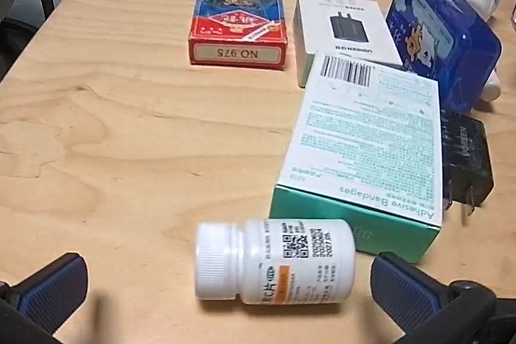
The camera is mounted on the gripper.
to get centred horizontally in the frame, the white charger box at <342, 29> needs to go left.
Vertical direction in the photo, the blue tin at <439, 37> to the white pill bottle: down.
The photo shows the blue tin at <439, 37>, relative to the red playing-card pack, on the right.
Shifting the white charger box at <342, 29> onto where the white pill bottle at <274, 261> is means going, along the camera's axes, 0.05 meters to the left, 0.11 meters down and 0.10 meters back.
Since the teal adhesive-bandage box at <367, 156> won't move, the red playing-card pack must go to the right in the image to meet it.
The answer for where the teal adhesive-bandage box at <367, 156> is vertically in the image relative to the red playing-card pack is down.
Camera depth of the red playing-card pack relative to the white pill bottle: farther.
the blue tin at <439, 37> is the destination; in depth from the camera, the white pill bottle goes farther
